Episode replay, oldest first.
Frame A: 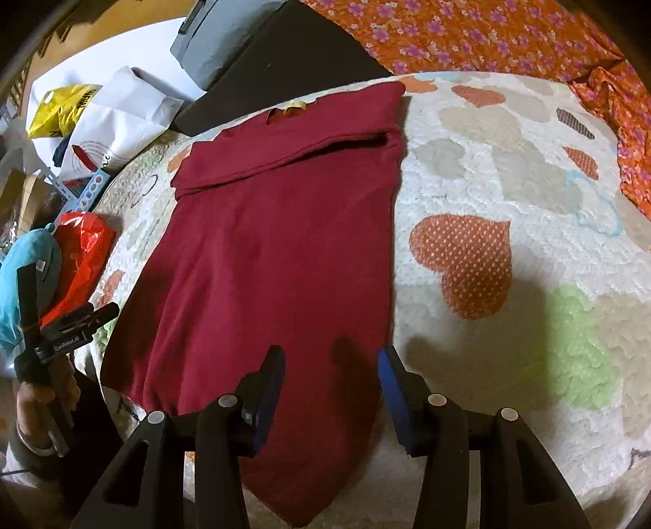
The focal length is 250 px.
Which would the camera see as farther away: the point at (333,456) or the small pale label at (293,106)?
The small pale label at (293,106).

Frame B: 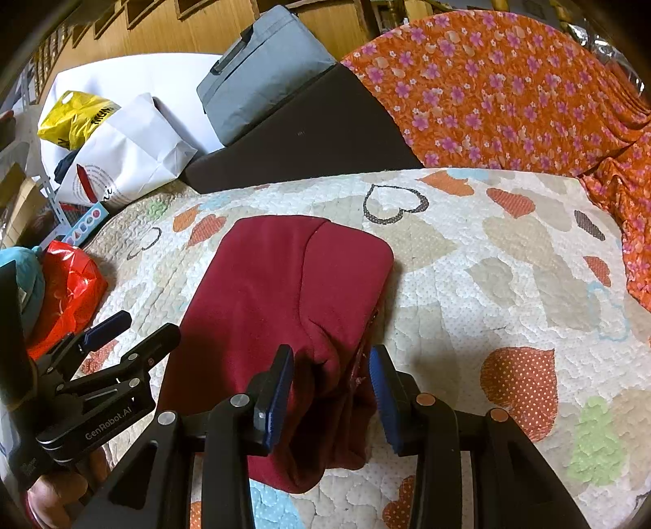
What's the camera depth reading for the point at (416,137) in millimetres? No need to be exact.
414 mm.

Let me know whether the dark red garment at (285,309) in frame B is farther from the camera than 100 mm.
Yes.

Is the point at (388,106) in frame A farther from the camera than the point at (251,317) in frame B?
Yes.

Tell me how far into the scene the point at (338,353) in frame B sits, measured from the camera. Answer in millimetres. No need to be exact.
150 mm.

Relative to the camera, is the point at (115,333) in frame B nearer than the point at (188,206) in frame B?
Yes.

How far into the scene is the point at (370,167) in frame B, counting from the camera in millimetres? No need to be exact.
482 mm.

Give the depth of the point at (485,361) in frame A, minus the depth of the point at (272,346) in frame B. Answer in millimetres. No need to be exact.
-35 mm.

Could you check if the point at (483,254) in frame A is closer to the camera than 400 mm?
Yes.

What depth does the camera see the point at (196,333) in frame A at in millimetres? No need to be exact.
207 mm.

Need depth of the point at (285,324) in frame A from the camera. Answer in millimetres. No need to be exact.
182 mm.

